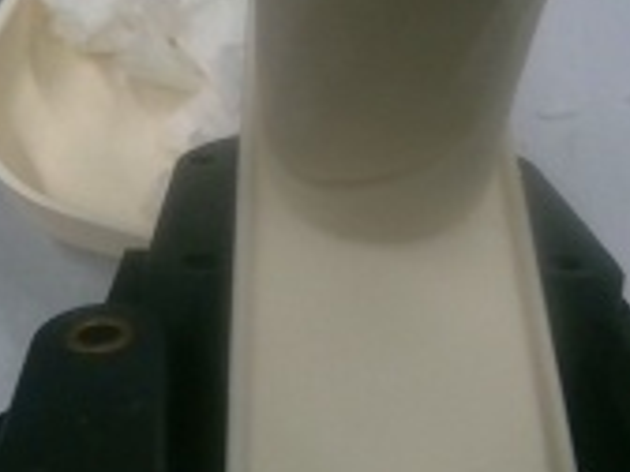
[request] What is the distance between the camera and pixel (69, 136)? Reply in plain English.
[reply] As far as I can tell, pixel (69, 136) is 18.4 centimeters from the camera.
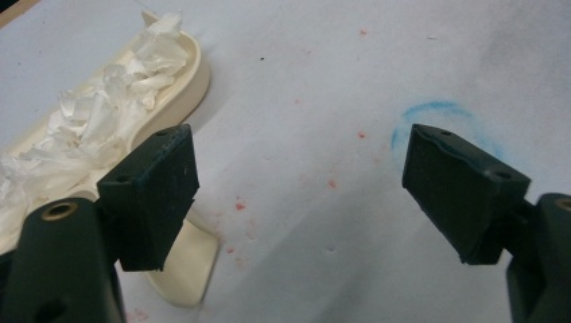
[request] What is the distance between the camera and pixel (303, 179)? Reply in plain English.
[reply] As far as I can tell, pixel (303, 179) is 14.2 centimeters from the camera.
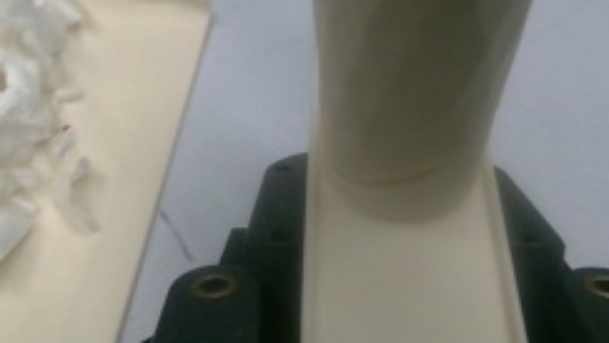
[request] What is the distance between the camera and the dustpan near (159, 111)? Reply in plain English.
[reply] As far as I can tell, the dustpan near (159, 111) is 20.1 centimeters from the camera.
